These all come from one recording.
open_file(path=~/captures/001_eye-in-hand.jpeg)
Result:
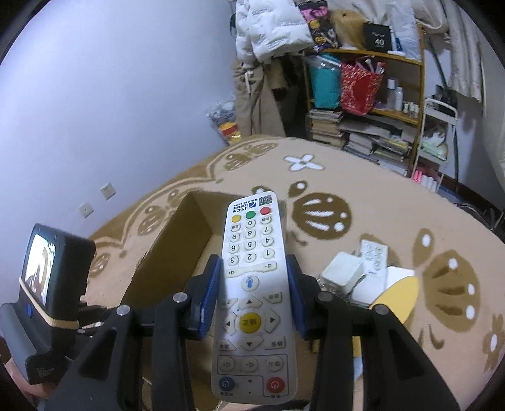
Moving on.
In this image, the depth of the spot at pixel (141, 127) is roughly 99 centimeters.
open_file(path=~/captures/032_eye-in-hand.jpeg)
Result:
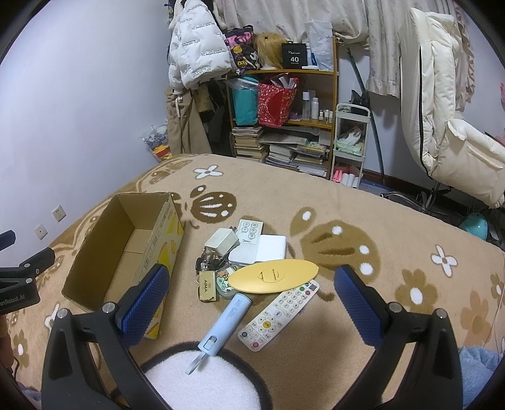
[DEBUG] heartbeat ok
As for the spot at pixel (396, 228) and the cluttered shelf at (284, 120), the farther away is the cluttered shelf at (284, 120).
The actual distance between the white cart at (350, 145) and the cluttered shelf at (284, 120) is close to 41 centimeters.
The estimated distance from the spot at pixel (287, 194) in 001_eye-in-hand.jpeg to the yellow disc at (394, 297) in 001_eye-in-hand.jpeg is 28 centimeters.
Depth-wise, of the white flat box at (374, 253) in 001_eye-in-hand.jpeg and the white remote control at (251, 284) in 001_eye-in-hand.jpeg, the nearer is the white remote control.
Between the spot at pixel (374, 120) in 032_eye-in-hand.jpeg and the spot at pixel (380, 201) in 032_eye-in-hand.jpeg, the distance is 91 centimeters.
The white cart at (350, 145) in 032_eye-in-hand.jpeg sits 96 centimeters from the camera.
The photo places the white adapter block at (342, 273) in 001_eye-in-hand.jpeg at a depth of 23 centimeters.
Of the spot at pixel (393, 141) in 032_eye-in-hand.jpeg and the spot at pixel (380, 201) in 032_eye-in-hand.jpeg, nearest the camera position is the spot at pixel (380, 201) in 032_eye-in-hand.jpeg.
